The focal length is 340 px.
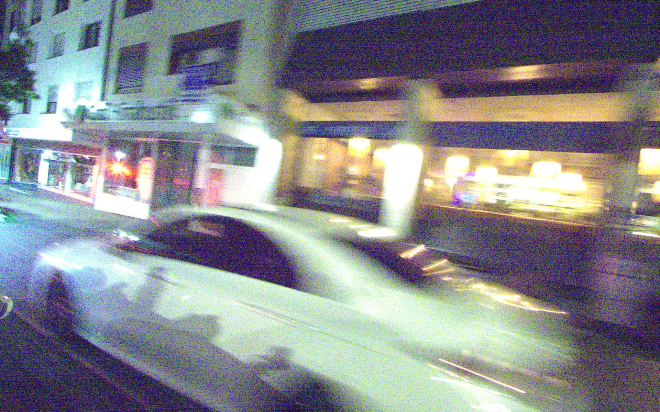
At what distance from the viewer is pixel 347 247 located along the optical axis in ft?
6.87

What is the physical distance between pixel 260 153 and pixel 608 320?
825cm

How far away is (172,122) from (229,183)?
2201 millimetres

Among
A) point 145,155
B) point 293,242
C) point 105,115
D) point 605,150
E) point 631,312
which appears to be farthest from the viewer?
point 145,155

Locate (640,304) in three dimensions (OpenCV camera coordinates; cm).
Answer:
(471, 130, 516)

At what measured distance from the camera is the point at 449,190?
18.1m

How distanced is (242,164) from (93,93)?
10.8 meters

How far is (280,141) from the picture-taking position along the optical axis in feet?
30.1

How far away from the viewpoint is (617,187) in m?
5.25

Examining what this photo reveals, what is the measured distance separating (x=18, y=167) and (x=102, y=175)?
1228cm

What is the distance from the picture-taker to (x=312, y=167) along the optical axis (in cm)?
1044

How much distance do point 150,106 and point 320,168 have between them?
5197 millimetres

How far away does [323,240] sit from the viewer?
2.13 m

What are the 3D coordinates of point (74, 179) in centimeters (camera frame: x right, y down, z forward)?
(-1317, -175, 1735)

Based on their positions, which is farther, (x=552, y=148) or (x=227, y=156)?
(x=227, y=156)

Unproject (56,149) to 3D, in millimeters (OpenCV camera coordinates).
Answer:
(-14367, -3326, 17751)

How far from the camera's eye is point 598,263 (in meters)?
5.55

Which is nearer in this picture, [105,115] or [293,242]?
[293,242]

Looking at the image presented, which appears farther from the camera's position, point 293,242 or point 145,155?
point 145,155

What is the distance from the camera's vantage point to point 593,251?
18.4 feet

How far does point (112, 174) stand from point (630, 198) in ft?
56.7

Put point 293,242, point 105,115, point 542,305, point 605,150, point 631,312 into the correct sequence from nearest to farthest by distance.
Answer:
point 293,242 → point 542,305 → point 631,312 → point 605,150 → point 105,115

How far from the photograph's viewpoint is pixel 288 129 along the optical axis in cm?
940
